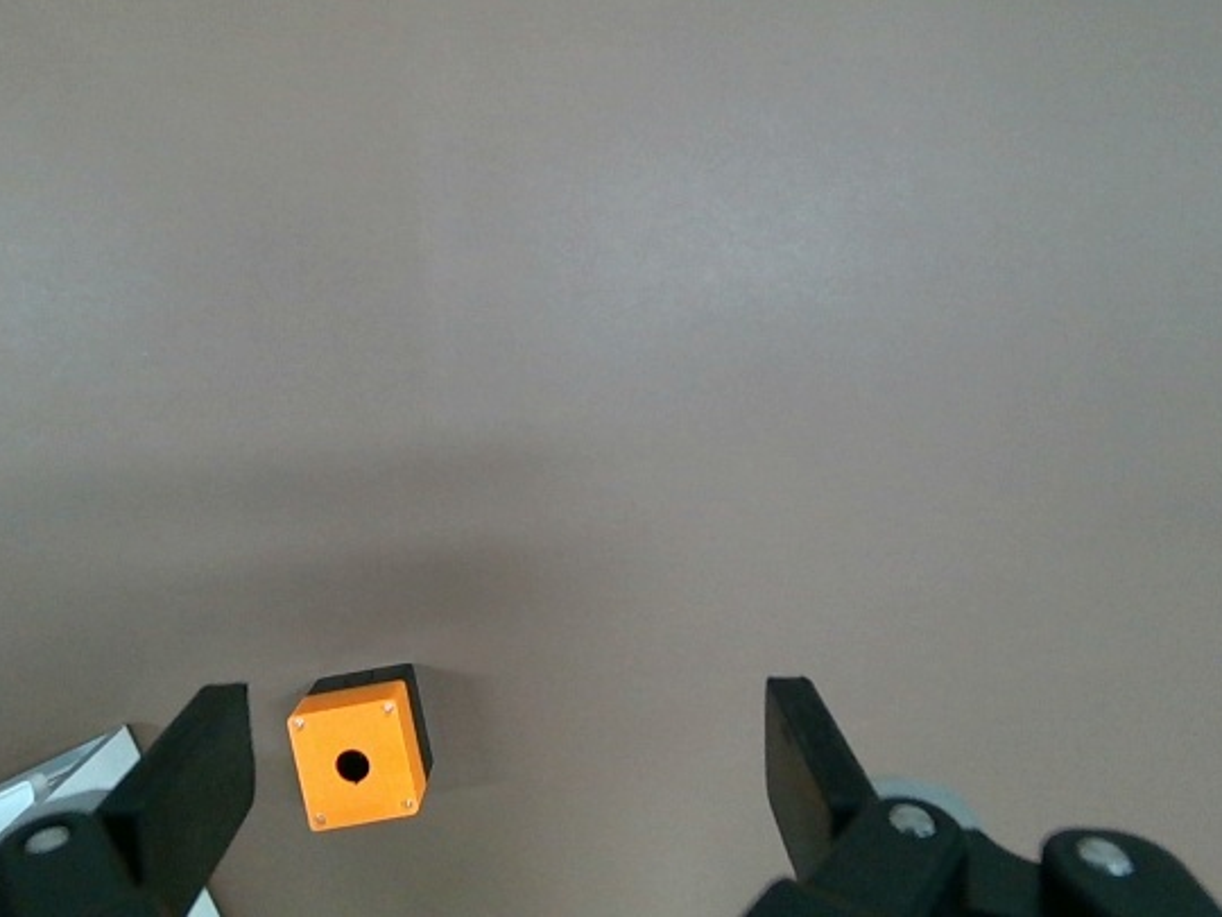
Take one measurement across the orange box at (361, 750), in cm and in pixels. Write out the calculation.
True span ≈ 9.4 cm
Endpoints: (348, 676), (374, 821)
Apparent span = sqrt((374 - 348)^2 + (821 - 676)^2) = 147 px
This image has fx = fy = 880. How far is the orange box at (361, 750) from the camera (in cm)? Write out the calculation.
Depth = focal length * true span / apparent span = 880 * 9.4 / 147 = 56.3 cm
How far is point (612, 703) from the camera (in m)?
0.616
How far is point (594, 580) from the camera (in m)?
0.610
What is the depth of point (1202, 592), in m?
0.599
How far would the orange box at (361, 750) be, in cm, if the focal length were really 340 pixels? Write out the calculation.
Depth = focal length * true span / apparent span = 340 * 9.4 / 147 = 21.7 cm
